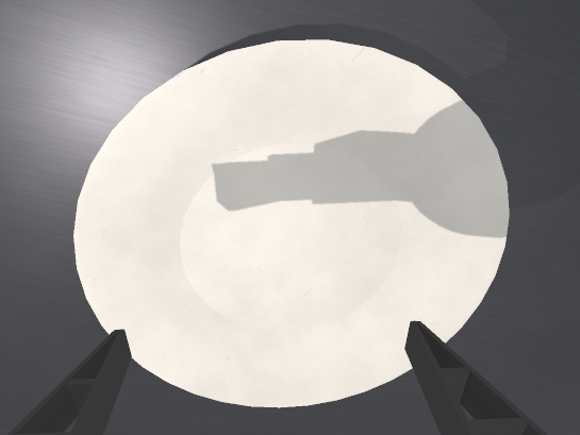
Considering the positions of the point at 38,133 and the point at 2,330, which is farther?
the point at 2,330

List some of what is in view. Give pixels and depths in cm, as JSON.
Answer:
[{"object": "plate", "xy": [291, 221], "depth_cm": 20.4}]

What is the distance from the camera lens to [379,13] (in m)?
0.164

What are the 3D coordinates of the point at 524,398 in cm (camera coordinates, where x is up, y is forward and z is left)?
(-14.5, 31.1, -18.7)

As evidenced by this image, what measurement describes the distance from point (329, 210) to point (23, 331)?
7.93 inches

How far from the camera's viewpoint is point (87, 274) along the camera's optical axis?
0.181 m

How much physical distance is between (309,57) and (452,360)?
11.7 centimetres

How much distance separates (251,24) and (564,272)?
0.242m

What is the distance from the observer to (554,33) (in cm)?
17.8

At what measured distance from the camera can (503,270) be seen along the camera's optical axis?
243 mm

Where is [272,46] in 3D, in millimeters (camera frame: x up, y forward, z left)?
(65, 142, 7)

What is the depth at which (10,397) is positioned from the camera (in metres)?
0.249

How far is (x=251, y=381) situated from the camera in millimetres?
240

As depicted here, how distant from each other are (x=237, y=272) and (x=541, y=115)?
0.179 meters

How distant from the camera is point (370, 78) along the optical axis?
0.157 meters

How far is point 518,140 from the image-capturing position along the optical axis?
20.1cm
